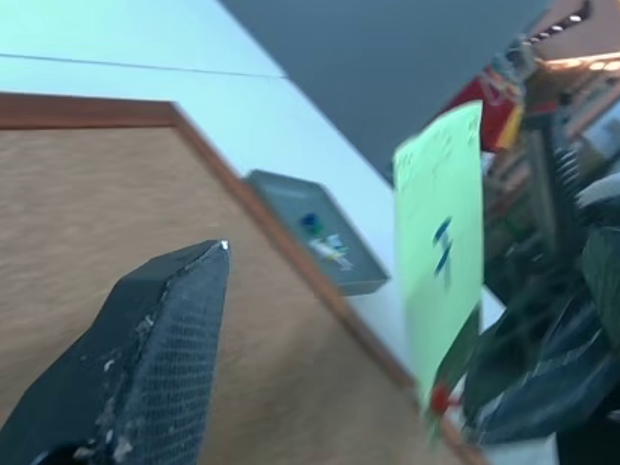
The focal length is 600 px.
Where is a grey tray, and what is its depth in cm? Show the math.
Position in the image: (293, 198)
Edge pixels: (277, 174), (375, 291)
Apparent span = sqrt((375 - 277)^2 + (291 - 174)^2) = 153 px
Actual span ≈ 10.2 cm
Depth = focal length * actual span / apparent span = 600 * 10.2 / 153 = 40.0 cm
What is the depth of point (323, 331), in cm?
30.1
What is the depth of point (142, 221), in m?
0.25
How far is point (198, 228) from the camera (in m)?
0.28
